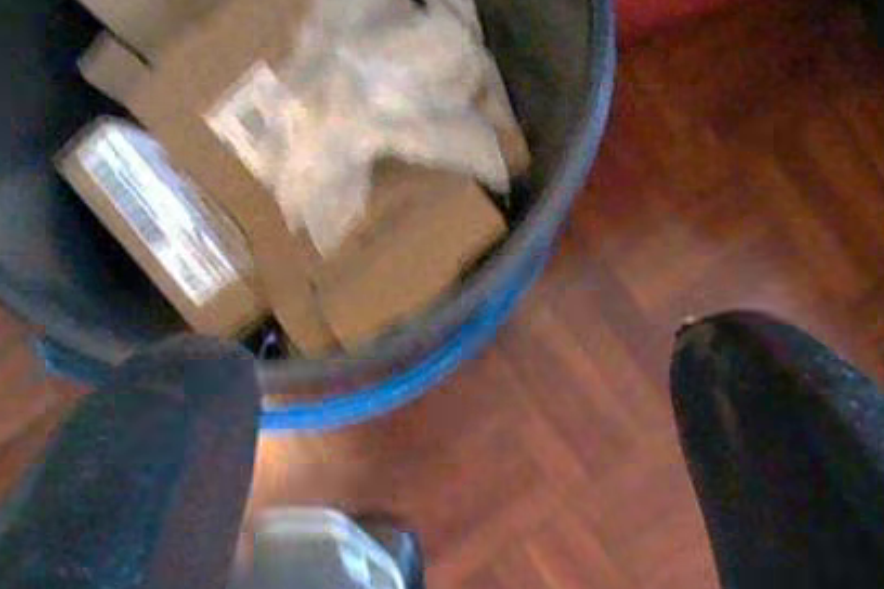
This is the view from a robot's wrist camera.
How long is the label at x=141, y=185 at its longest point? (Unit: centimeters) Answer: I make the label at x=141, y=185 about 10.0 centimetres.
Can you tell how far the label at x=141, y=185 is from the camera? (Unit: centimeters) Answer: Maybe 45.5 centimetres.
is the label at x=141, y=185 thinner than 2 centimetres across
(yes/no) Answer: no
